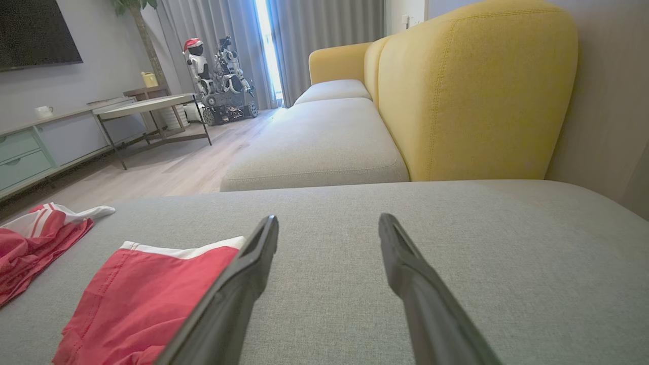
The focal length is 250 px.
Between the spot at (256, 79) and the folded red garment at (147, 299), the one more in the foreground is the folded red garment at (147, 299).
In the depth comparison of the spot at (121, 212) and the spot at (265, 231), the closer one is the spot at (265, 231).
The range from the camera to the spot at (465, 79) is 50.0 cm.
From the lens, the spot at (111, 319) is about 24.2 cm away.
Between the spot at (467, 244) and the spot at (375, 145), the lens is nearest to the spot at (467, 244).
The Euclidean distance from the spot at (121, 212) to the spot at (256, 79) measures 355.2 cm.
